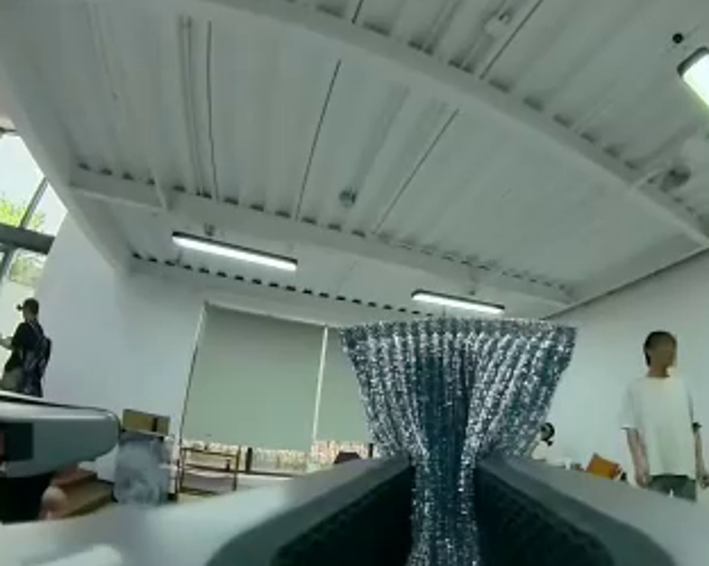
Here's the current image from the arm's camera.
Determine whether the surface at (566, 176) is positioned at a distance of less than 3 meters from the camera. yes
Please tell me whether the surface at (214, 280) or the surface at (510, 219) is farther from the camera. surface at (214, 280)
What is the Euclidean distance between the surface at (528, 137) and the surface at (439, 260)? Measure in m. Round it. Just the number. 1.9
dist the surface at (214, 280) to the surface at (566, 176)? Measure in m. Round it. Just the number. 4.4
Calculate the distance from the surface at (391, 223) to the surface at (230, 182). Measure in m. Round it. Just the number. 1.4
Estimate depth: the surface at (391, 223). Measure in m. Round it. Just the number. 3.0
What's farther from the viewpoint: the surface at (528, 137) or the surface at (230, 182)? surface at (230, 182)
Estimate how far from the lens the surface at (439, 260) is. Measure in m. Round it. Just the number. 3.4
